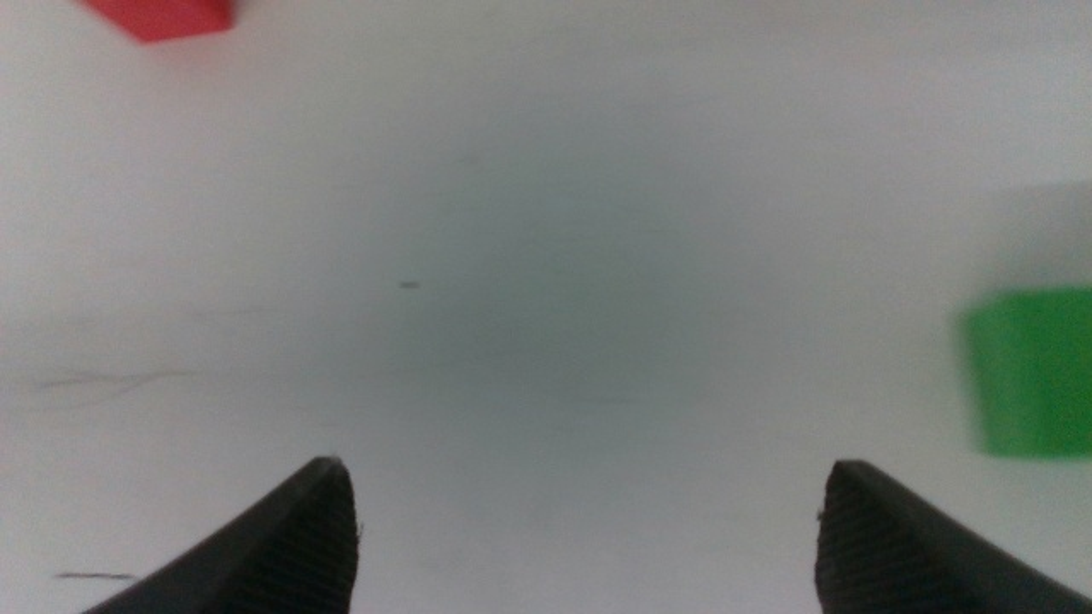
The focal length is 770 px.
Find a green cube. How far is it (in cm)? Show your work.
Pixel: (1033, 370)
Edges: (1025, 287), (1025, 457)
Span in pixels = 457 - 287 = 170 px
Actual span ≈ 5.2 cm
Depth = focal length × actual span / span in pixels = 770 × 5.2 / 170 = 23.6 cm
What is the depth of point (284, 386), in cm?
32.8
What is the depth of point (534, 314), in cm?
31.0
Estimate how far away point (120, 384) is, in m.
0.345
